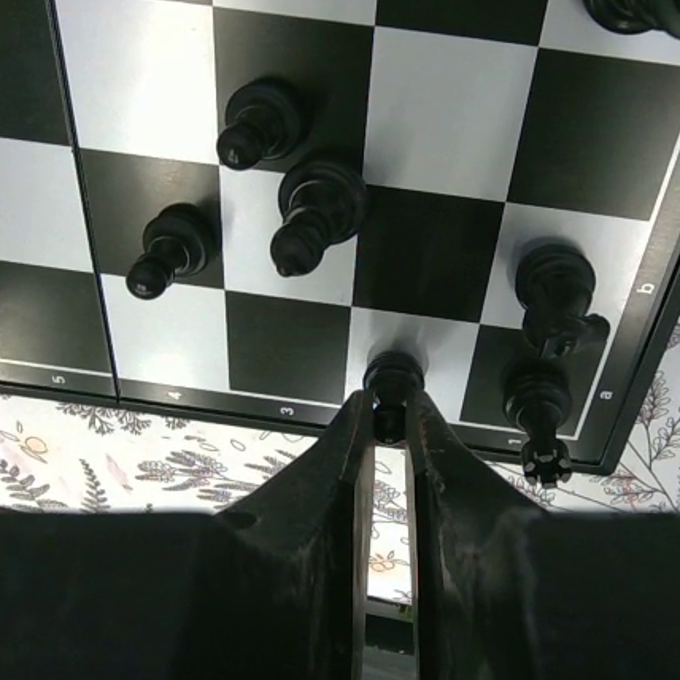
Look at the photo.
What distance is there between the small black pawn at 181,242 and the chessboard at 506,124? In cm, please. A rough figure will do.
about 7 centimetres

